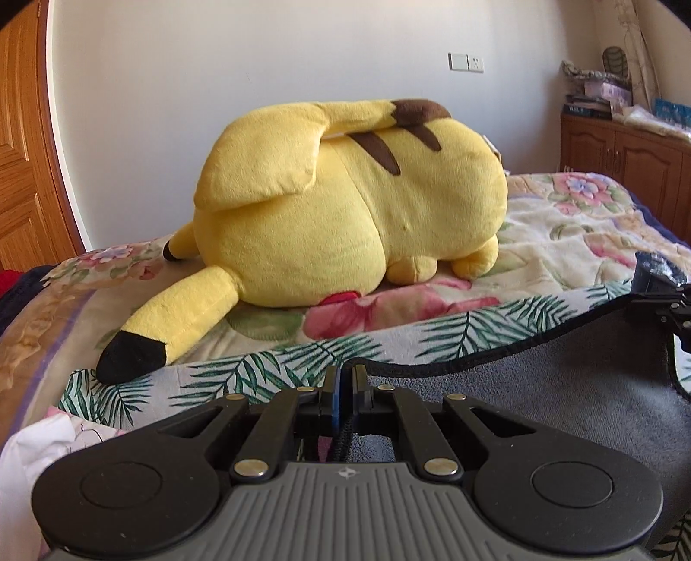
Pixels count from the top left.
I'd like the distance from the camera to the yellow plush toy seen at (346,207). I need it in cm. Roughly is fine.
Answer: 32
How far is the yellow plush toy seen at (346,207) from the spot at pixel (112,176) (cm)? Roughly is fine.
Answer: 144
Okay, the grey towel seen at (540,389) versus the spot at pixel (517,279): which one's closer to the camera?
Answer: grey towel seen at (540,389)
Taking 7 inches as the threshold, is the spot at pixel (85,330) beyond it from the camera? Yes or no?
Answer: Yes
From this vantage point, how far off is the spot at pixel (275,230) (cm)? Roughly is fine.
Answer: 30
